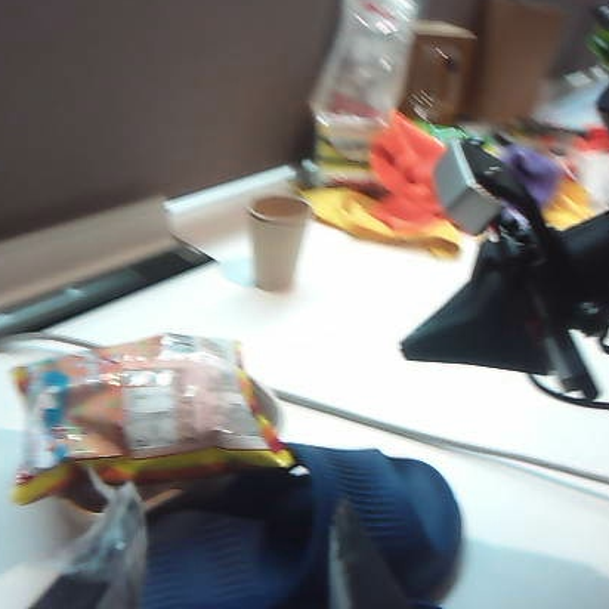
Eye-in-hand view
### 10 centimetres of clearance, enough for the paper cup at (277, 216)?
Yes.

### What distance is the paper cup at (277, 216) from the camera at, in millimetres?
~788 millimetres.

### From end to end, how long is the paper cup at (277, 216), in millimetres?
~111 millimetres.

